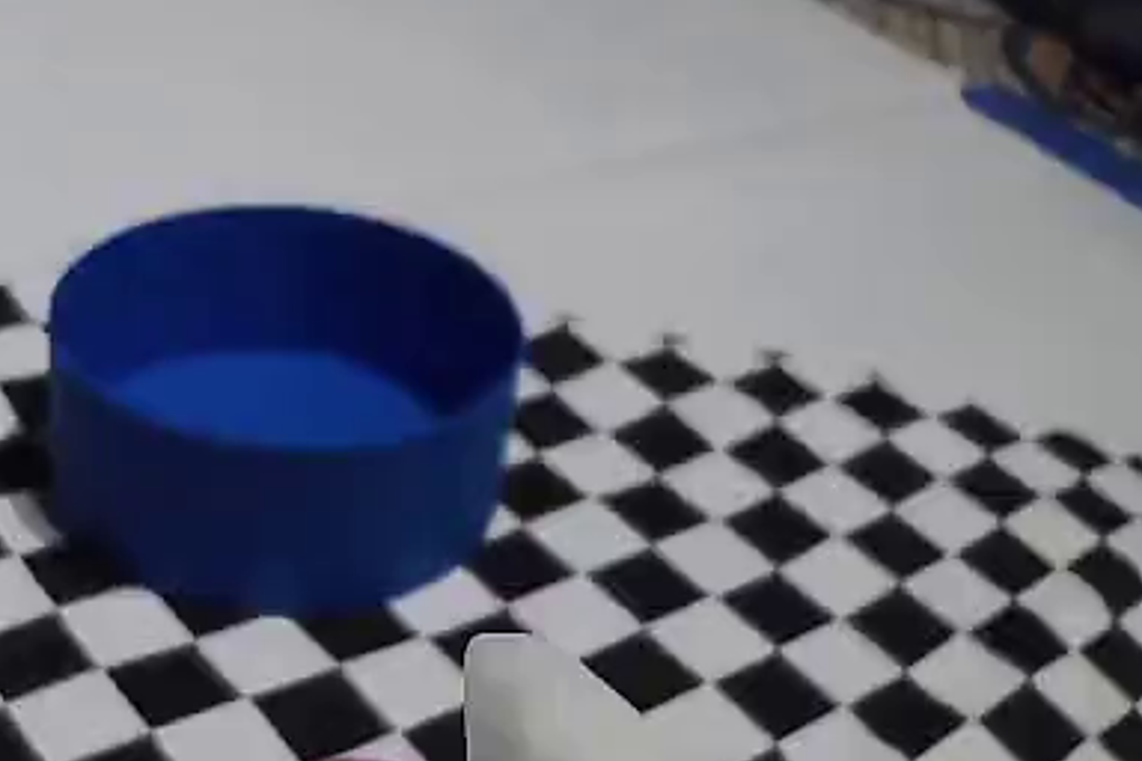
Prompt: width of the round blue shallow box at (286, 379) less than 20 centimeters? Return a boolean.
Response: true

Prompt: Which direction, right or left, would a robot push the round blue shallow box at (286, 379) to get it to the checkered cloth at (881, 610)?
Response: right

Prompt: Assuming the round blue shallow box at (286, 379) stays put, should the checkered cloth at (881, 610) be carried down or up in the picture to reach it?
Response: up

